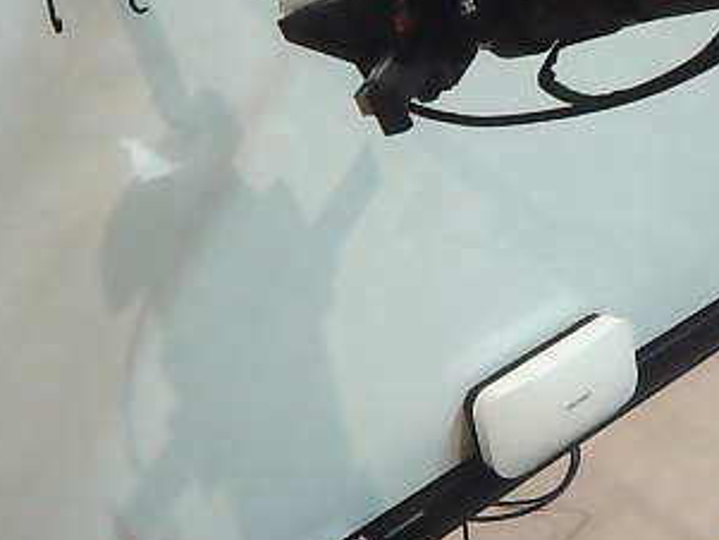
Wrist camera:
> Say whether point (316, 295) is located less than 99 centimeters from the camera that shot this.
Yes.
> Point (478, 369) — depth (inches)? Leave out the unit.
27.1
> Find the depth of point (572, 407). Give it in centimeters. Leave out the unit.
69.9
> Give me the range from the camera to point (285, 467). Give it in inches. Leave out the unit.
24.3
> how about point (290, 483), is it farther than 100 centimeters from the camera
No.
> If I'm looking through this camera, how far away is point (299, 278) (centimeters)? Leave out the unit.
58.9
